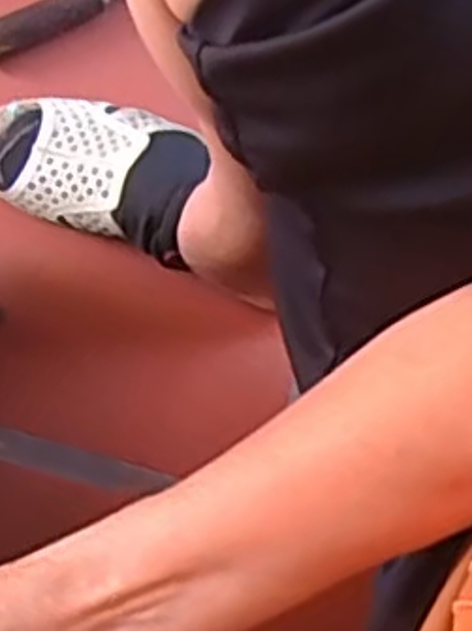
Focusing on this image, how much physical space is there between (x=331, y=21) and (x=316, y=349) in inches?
6.65

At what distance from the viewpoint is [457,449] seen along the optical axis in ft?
1.20

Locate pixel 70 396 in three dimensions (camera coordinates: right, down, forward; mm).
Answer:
(-104, 50, 669)

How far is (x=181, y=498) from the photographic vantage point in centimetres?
38.2

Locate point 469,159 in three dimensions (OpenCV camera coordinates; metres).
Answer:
(0.072, -0.048, 0.325)

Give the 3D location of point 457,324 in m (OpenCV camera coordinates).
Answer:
(0.076, 0.003, 0.370)

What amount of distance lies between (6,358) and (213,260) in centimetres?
15.1

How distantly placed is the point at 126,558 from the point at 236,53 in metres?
0.18

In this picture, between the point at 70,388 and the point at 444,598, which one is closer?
the point at 444,598

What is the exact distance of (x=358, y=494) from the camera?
14.49 inches

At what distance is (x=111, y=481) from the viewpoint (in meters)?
0.66

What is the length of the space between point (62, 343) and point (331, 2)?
427 mm

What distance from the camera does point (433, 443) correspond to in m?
0.36

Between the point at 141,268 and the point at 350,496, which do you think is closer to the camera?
the point at 350,496

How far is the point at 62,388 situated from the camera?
669 millimetres

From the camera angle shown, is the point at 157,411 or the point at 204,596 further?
the point at 157,411

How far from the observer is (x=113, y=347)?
67.4cm

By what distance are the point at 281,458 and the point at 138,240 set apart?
297 mm

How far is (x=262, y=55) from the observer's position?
0.30 metres

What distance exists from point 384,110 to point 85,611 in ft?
0.65

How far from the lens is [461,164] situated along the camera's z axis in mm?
327
